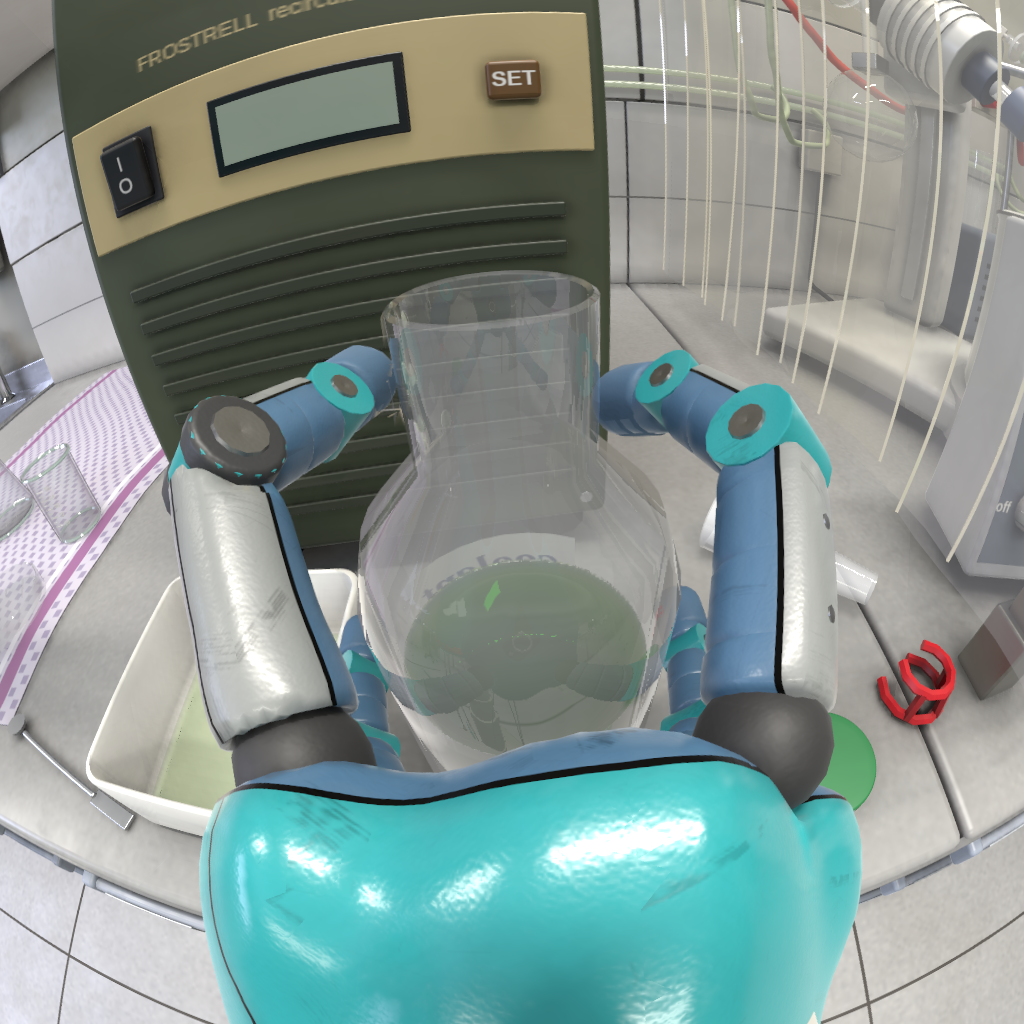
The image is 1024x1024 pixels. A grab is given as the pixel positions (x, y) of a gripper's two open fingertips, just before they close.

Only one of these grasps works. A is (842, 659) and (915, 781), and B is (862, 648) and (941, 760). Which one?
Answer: B

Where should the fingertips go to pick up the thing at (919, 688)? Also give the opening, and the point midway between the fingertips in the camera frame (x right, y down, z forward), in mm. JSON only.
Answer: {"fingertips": [[882, 655], [953, 728]], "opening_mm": 55, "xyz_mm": [197, 87, 179]}

